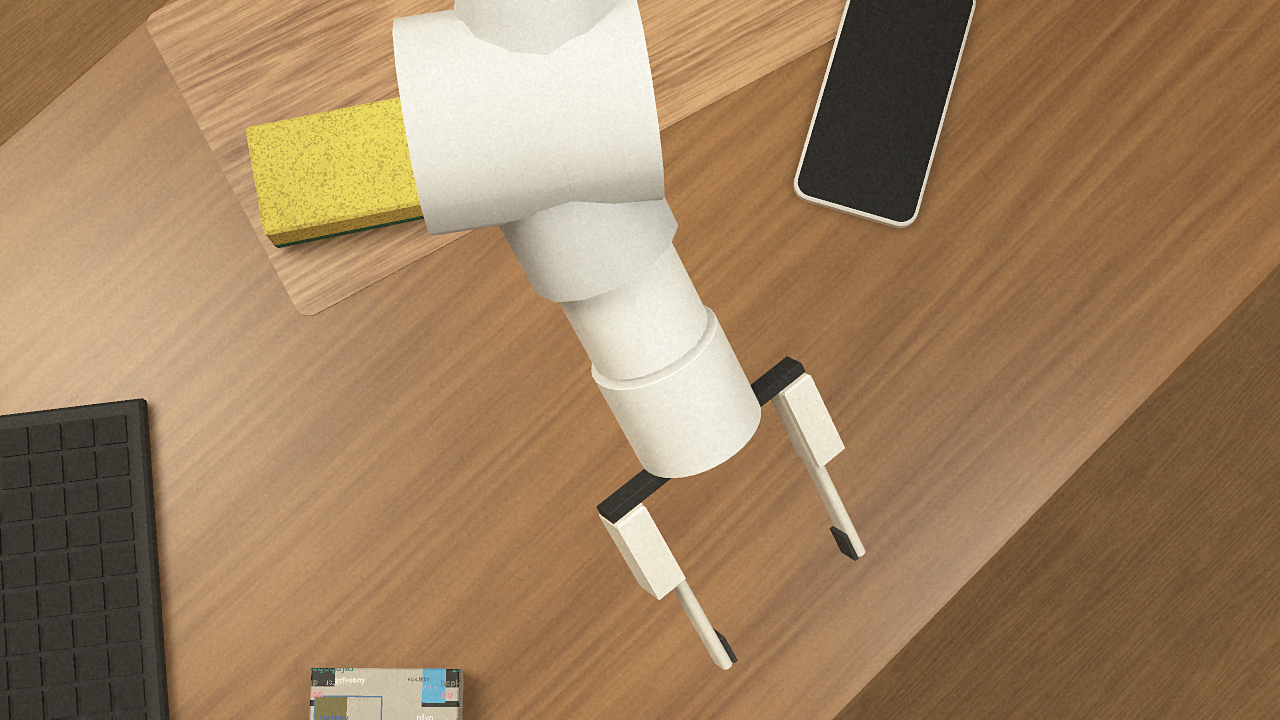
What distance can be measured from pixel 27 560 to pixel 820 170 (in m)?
0.517

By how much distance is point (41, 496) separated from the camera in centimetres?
97.6

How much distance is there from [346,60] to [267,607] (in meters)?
0.336

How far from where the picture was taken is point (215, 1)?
1.051 meters

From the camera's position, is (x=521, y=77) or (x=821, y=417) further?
(x=821, y=417)

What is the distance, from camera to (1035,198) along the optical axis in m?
1.032

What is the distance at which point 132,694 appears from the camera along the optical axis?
3.133ft

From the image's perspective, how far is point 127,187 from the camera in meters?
1.029

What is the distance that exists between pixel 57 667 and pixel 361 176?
32.9 centimetres

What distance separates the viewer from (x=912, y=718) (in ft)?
5.292

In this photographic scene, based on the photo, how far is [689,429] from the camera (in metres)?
0.712

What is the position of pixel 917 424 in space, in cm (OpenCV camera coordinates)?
(16.5, 3.8, 100.5)

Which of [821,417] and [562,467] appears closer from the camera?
[821,417]

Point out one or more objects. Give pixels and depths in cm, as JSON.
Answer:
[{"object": "sponge", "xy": [333, 173], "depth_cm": 99.7}]

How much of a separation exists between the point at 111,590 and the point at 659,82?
17.42 inches

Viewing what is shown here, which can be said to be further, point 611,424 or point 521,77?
point 611,424

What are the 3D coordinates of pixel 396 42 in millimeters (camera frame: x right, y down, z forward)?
(-91, -118, 631)

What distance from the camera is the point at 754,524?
993 millimetres
